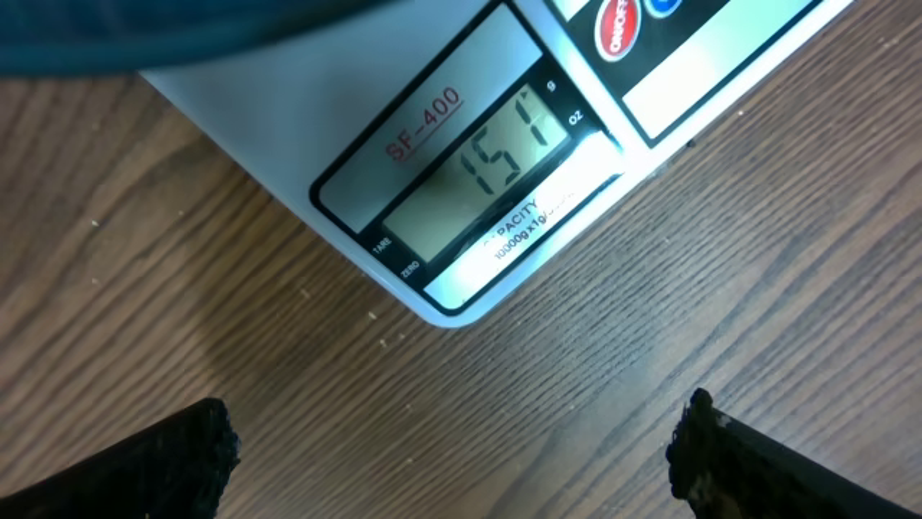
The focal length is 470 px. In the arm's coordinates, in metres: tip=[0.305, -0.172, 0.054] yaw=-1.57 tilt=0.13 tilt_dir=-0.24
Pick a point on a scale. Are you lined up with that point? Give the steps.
Scale: pixel (450, 127)
Going straight down, the gripper lands at: (455, 322)
Error right in the picture ≈ -0.002 m
Error up in the picture ≈ 0.057 m
Picture right, in the arm's axes = (cos(yaw), sin(yaw)) = (cos(-1.57), sin(-1.57)) = (0.001, -1.000)
Picture up, in the arm's axes = (-sin(yaw), cos(yaw)) = (1.000, 0.001)
Move = error right × picture right + error up × picture up = -0.002 × (0.001, -1.000) + 0.057 × (1.000, 0.001) = (0.057, 0.002) m
Target = tip + move = (0.305, -0.172) + (0.057, 0.002) = (0.362, -0.170) m
Distance to move = √(0.057² + 0.002²) = 0.057 m
Lined up (within 0.02 m)? 0.057 ≥ 0.02, so no
